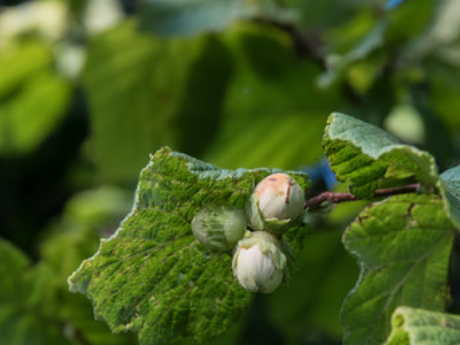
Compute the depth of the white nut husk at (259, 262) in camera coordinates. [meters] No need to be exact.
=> Looks like 0.36 metres.
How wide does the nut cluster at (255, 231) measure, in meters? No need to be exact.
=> Roughly 0.03 metres.
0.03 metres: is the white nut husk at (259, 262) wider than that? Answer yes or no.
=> no
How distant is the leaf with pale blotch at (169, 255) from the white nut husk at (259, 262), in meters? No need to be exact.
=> Around 0.03 metres, point to point.
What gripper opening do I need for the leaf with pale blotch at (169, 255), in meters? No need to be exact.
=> Something like 0.06 metres.
